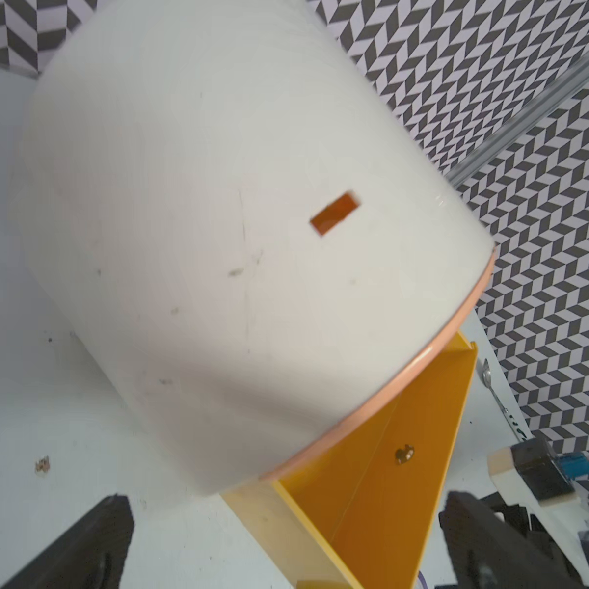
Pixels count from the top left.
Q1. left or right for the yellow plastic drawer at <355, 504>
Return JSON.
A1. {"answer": "right"}

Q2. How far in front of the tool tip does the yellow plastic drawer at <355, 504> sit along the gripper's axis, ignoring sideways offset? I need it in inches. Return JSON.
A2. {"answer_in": 3.6}

